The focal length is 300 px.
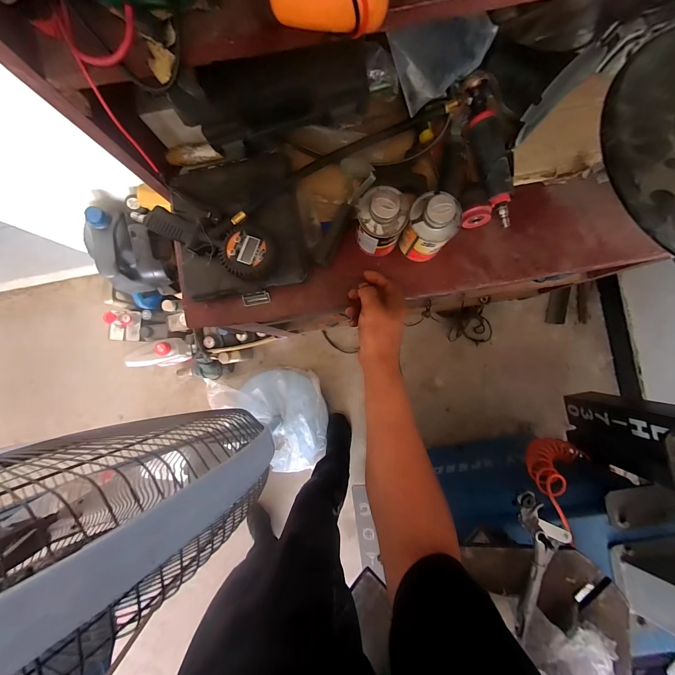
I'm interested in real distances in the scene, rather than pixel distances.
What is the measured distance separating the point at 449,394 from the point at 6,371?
74.75 inches

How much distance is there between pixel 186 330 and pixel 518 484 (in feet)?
3.914

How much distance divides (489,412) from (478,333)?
34.0cm

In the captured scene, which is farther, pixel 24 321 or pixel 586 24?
pixel 24 321

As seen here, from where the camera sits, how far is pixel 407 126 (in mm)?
437

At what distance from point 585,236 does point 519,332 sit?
0.852 m

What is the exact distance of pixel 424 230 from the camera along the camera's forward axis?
380mm

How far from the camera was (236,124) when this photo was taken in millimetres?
392

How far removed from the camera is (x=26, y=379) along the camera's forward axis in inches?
50.85

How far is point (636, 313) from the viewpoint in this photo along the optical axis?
105.5 cm

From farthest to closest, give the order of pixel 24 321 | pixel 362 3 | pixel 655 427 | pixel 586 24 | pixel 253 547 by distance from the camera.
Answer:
pixel 24 321 > pixel 253 547 > pixel 655 427 > pixel 586 24 > pixel 362 3

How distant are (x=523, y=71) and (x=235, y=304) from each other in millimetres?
517

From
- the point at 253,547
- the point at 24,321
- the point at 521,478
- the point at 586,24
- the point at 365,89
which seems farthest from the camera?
the point at 24,321

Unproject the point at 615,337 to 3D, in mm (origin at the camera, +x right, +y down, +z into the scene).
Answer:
(1076, 1, 1145)

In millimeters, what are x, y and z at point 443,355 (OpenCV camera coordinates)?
(440, 73, 1227)

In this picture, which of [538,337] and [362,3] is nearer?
[362,3]

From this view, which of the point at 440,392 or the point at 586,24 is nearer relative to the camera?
the point at 586,24

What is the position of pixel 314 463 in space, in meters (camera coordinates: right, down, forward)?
(-0.092, 0.506, 1.194)

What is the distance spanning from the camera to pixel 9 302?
4.175 ft

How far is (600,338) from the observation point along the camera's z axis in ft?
3.842

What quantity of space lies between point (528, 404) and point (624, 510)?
1.794ft

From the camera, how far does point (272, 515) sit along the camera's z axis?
121.0cm

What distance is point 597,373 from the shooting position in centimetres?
115.4
